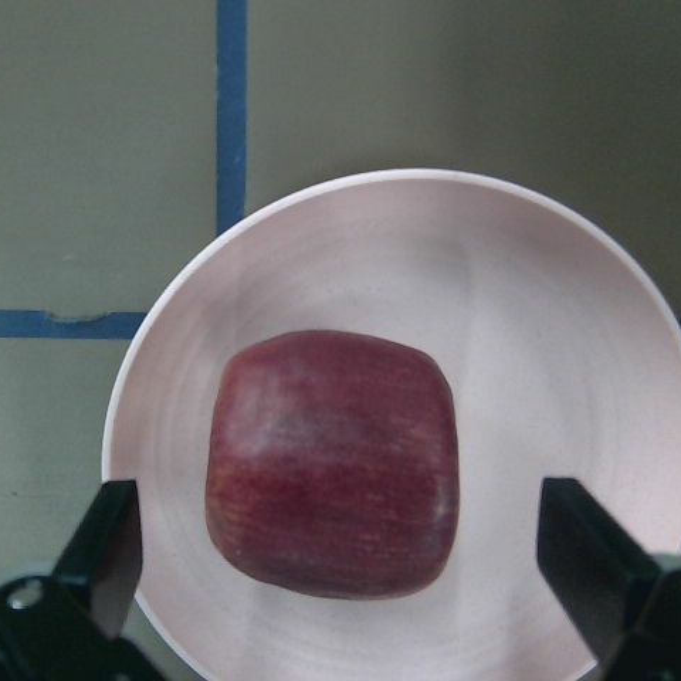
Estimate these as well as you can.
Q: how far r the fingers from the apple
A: 0.6 centimetres
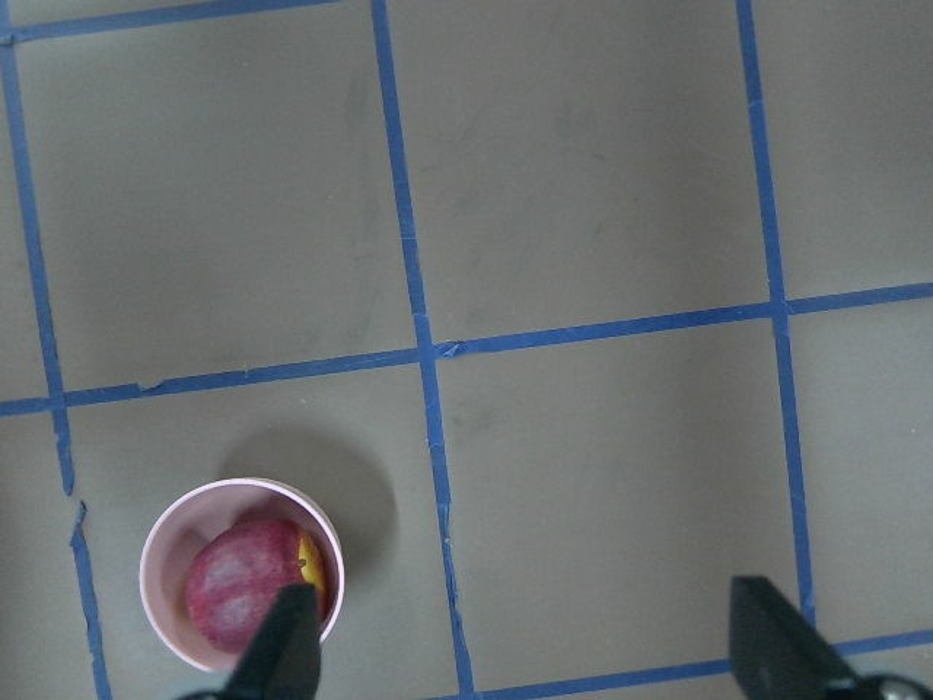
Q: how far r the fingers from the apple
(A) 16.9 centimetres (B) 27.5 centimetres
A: B
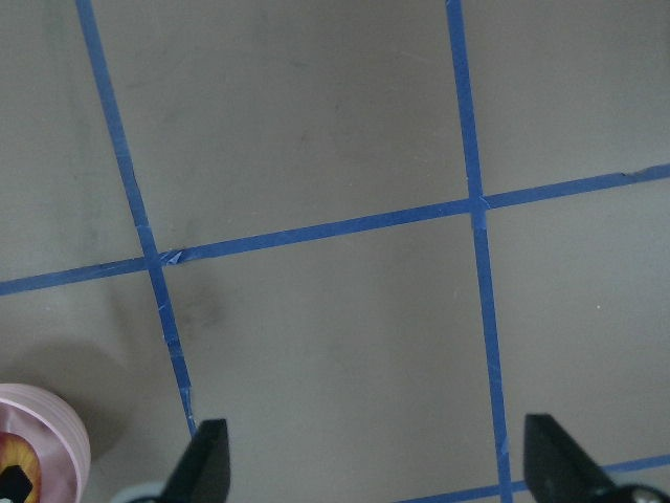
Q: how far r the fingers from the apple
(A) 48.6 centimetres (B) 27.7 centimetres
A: B
